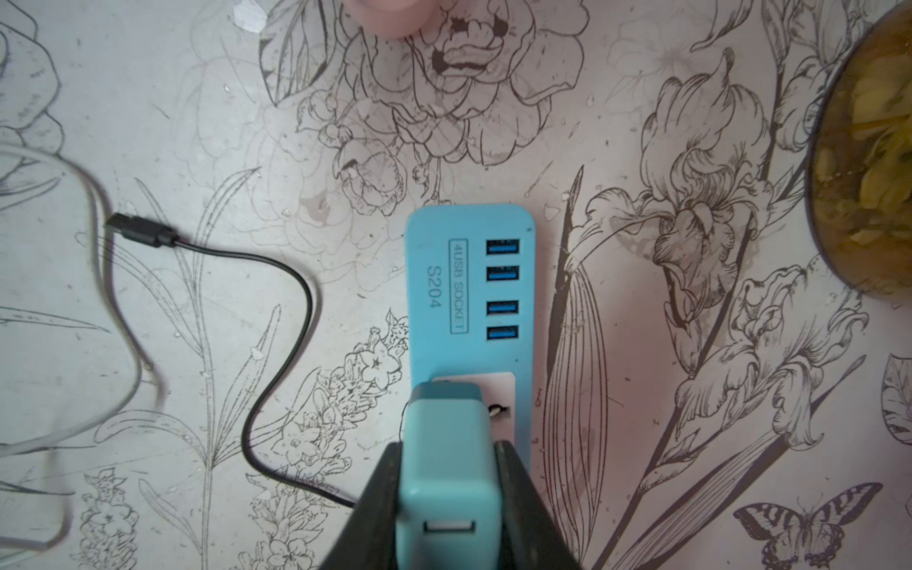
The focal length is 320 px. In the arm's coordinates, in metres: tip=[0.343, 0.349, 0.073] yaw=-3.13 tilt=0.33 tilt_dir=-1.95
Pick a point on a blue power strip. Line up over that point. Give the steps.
Blue power strip: at (468, 295)
Where the gripper would land: (450, 462)
Offset right in the picture ≈ 0.010 m
Offset up in the picture ≈ 0.041 m
Picture right, in the arm's axes = (cos(yaw), sin(yaw)) = (cos(-3.13), sin(-3.13)) = (-1.000, -0.012)
Picture up, in the arm's axes = (-sin(yaw), cos(yaw)) = (0.012, -1.000)
Move = offset right × picture right + offset up × picture up = 0.010 × (-1.000, -0.012) + 0.041 × (0.012, -1.000) = (-0.010, -0.041) m
Target = tip + move = (0.343, 0.349) + (-0.010, -0.041) = (0.333, 0.308) m
Length of the move = √((-0.010)² + (-0.041)²) = 0.042 m
Lined up already (within 0.02 m)? 0.042 ≥ 0.02, so no
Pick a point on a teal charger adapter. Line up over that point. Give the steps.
Teal charger adapter: at (445, 434)
Where the gripper would land: (450, 462)
Offset right in the picture ≈ -0.003 m
Offset up in the picture ≈ 0.013 m
Picture right, in the arm's axes = (cos(yaw), sin(yaw)) = (cos(-3.13), sin(-3.13)) = (-1.000, -0.012)
Picture up, in the arm's axes = (-sin(yaw), cos(yaw)) = (0.012, -1.000)
Move = offset right × picture right + offset up × picture up = -0.003 × (-1.000, -0.012) + 0.013 × (0.012, -1.000) = (0.003, -0.013) m
Target = tip + move = (0.343, 0.349) + (0.003, -0.013) = (0.346, 0.336) m
Length of the move = √(0.003² + (-0.013)²) = 0.013 m
Lined up already (within 0.02 m)? 0.013 < 0.02, so yes
